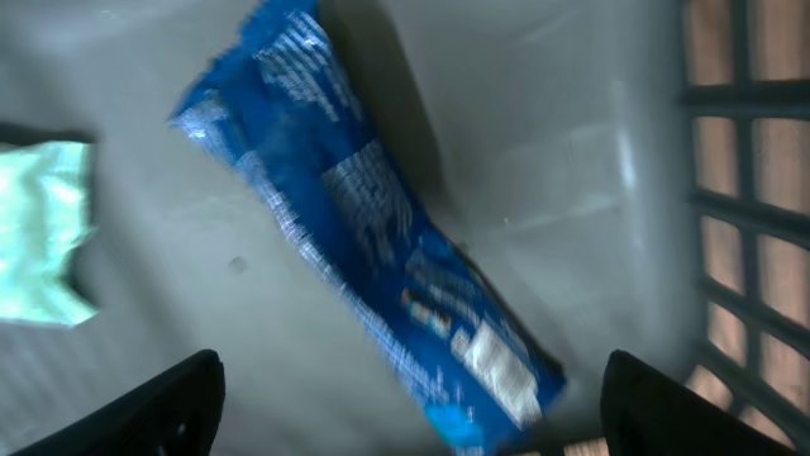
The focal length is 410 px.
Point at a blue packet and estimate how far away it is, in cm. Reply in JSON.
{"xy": [271, 112], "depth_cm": 12.2}
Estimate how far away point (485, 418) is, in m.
0.15
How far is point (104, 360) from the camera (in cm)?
19.5
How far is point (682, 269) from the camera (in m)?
0.16
